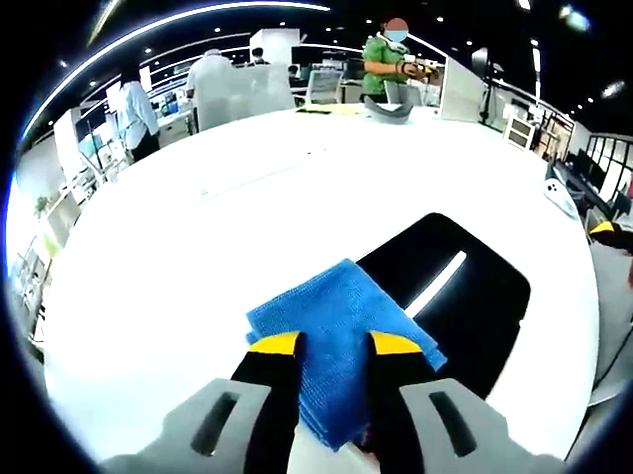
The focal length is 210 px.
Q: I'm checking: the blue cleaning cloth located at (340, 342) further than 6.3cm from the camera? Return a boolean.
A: true
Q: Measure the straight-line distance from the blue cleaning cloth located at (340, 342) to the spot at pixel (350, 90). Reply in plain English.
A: distance from the blue cleaning cloth located at (340, 342) to the spot at pixel (350, 90) is roughly 486.1cm
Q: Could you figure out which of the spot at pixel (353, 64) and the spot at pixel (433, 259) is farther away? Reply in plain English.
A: Checking the spot at pixel (353, 64) against the spot at pixel (433, 259), the farther from the camera turns out to be the spot at pixel (353, 64).
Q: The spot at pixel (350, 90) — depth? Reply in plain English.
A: The distance between the camera and the spot at pixel (350, 90) comes out to 363.6cm.
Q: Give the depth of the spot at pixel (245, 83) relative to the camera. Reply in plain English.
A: Looking through the camera, the spot at pixel (245, 83) is about 68.3cm away.
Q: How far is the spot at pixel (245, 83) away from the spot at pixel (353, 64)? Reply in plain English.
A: Between the spot at pixel (245, 83) and the spot at pixel (353, 64), the distance is 499.0cm.
